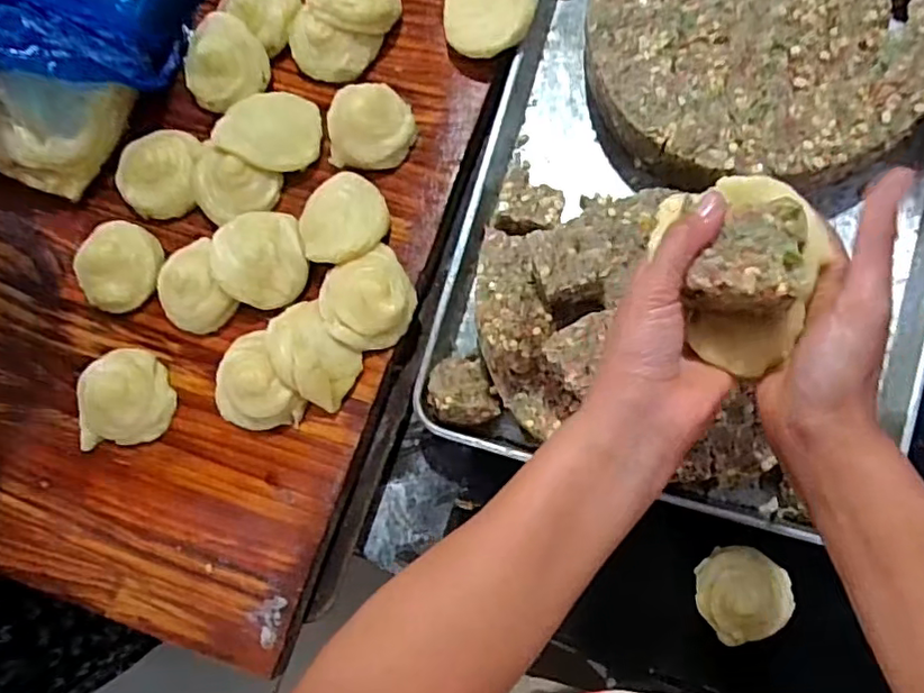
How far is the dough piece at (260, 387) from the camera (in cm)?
56.9
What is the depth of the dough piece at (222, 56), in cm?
60.0
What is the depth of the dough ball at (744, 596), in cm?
55.7
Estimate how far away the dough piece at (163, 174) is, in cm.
60.7
